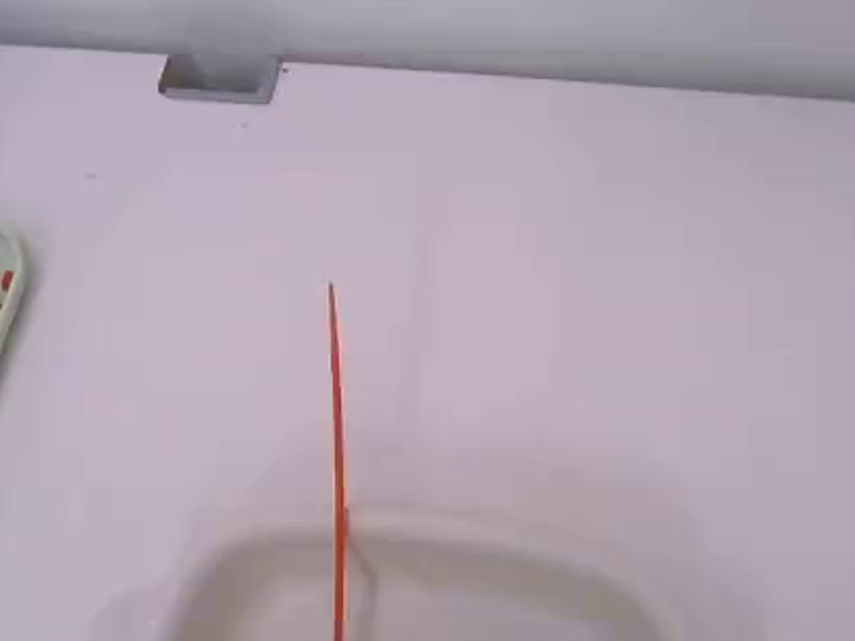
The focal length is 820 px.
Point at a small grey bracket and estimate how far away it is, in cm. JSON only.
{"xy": [217, 78], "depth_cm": 45.0}
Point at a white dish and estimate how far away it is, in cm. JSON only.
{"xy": [664, 629], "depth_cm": 28.5}
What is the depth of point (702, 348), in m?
0.37
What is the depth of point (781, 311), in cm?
37.5
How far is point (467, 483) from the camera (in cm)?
35.0
